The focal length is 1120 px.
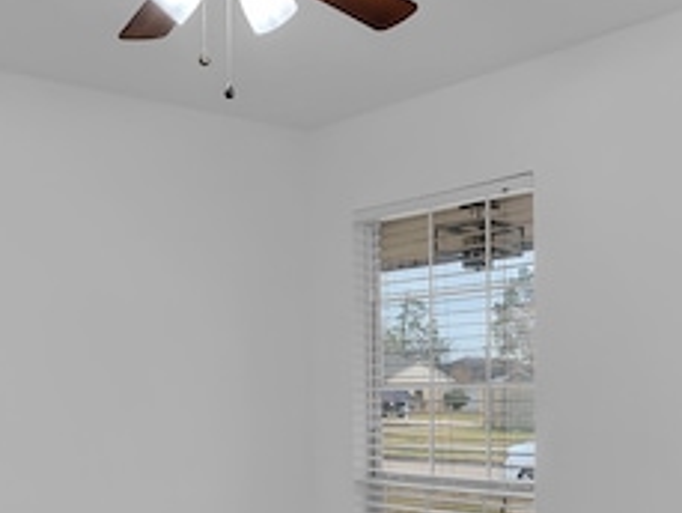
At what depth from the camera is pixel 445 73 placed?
403 cm

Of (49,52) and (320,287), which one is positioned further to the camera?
(320,287)

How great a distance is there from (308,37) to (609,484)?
1.69m

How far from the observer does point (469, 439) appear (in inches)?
161

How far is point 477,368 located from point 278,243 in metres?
1.06

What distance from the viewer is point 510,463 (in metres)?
3.94

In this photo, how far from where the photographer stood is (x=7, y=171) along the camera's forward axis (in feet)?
12.8

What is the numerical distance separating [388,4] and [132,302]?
2050 mm

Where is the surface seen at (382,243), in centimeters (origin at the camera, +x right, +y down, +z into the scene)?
(16, -4, 457)

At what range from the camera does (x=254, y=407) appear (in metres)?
4.50

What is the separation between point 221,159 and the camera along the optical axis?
4.52 m

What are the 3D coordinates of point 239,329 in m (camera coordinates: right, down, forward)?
(-0.41, 0.30, 4.49)

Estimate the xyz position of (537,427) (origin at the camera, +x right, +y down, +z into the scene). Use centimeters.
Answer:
(65, 57, 374)

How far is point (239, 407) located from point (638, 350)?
166 centimetres

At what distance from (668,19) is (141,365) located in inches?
84.5

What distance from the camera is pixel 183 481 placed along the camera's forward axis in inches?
167

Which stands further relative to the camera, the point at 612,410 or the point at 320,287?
the point at 320,287

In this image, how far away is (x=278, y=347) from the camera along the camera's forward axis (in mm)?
4611

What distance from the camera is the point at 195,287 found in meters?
4.37

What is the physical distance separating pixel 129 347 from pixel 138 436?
338 millimetres
